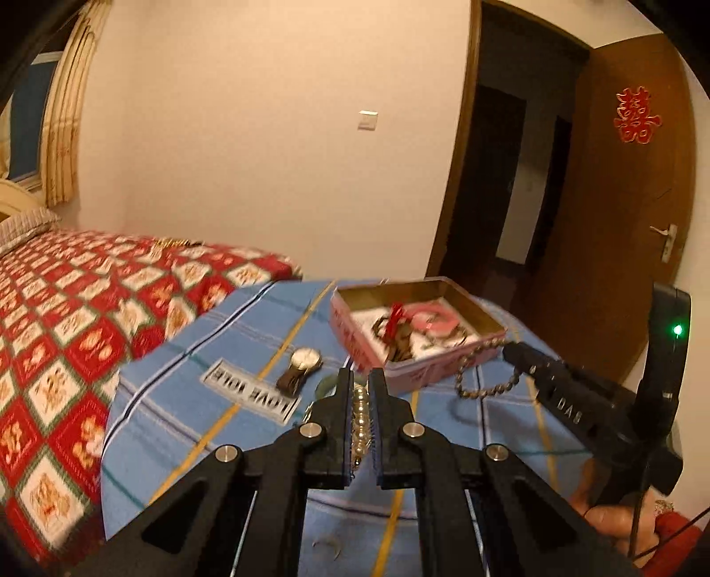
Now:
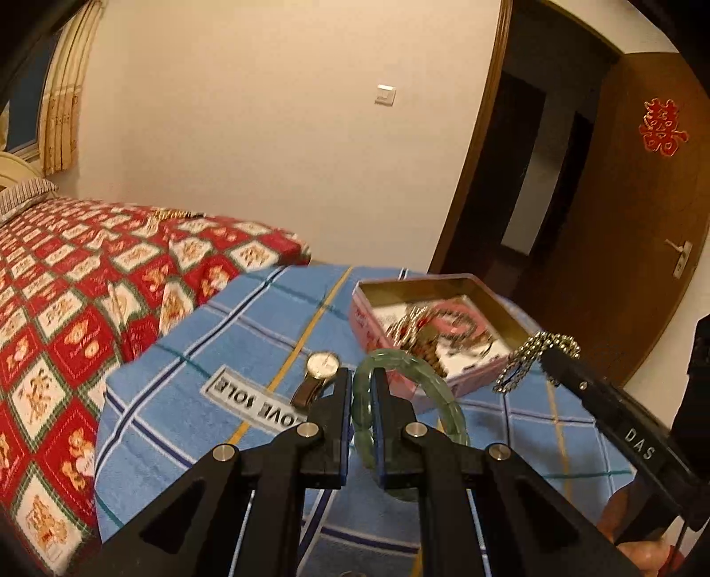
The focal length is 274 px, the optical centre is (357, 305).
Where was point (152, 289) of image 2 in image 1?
[158, 304]
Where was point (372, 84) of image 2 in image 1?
[354, 111]
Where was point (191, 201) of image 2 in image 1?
[191, 230]
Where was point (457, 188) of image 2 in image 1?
[443, 204]
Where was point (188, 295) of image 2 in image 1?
[191, 308]
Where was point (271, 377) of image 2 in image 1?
[261, 368]
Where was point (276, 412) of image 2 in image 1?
[264, 395]
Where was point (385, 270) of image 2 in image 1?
[366, 280]
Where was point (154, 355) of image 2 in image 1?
[160, 352]
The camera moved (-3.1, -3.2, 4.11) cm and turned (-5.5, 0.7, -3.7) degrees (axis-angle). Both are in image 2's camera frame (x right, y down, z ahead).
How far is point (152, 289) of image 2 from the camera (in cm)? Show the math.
In image 1: (158, 304)
Lens distortion: too large to triangulate
Depth by eye ≈ 29.4 cm
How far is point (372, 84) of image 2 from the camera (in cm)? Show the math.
In image 1: (354, 111)
Lens distortion: too large to triangulate
Depth by eye ≈ 98.0 cm
